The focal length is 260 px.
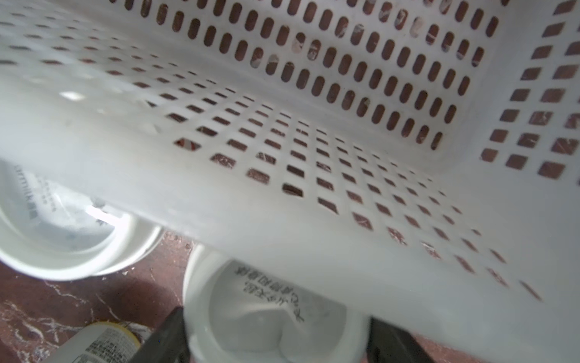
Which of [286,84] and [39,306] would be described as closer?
[286,84]

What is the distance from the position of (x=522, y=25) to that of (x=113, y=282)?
0.943ft

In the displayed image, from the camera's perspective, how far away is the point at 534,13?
0.137 meters

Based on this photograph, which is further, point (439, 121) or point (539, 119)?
point (439, 121)

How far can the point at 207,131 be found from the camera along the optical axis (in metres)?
0.084

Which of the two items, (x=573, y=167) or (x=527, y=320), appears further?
(x=573, y=167)

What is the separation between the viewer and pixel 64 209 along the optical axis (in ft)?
0.317

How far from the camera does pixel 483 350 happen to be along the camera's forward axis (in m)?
0.064

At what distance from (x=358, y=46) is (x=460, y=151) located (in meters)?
0.082

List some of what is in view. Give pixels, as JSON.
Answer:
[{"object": "yellow band", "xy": [120, 328]}]

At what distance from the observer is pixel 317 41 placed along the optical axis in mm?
143

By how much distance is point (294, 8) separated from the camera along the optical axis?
14.0 centimetres

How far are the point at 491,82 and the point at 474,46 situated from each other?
0.021 meters

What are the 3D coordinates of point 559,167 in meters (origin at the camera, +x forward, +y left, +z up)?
(0.112, -0.112, 0.006)

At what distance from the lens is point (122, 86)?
0.082m

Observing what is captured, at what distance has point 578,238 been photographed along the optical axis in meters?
0.098

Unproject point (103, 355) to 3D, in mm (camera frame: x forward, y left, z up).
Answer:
(159, 114, -99)
